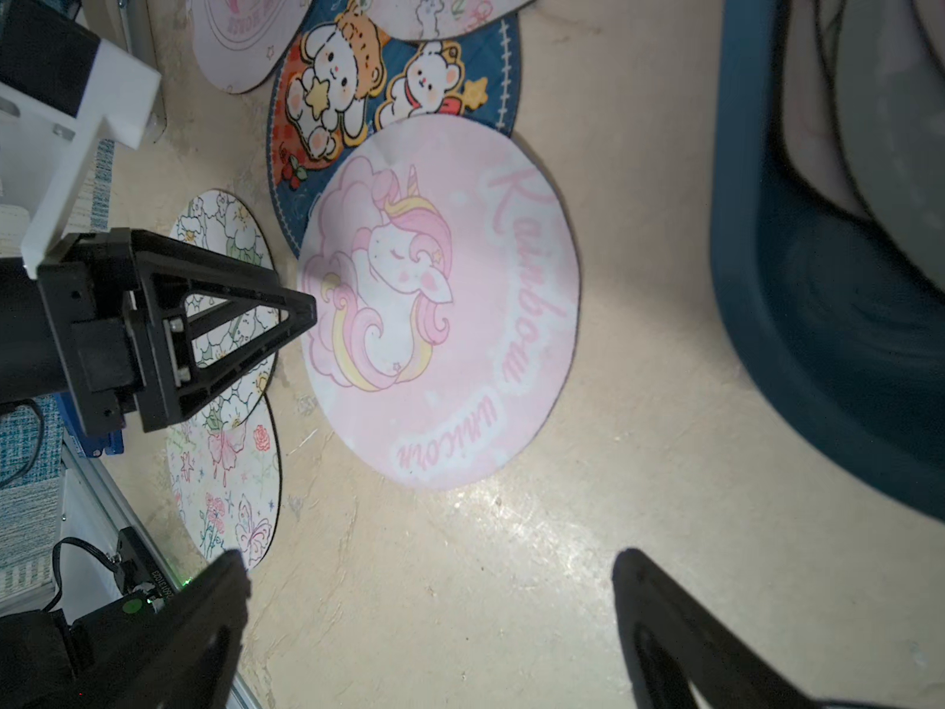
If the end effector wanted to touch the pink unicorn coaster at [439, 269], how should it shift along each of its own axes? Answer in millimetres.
You'd move 3 mm to the right, 31 mm up and 140 mm forward.

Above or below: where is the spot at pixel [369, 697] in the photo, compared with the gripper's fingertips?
The spot at pixel [369, 697] appears below the gripper's fingertips in the photo.

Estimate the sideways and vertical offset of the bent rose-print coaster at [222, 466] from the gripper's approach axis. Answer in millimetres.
Aligning the claw with the bent rose-print coaster at [222, 466] in gripper coordinates takes 175 mm to the left and 140 mm down.

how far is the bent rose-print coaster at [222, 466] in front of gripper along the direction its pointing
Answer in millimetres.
Approx. 193 mm.

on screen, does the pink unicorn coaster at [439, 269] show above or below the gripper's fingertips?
In the photo, the pink unicorn coaster at [439, 269] is above the gripper's fingertips.

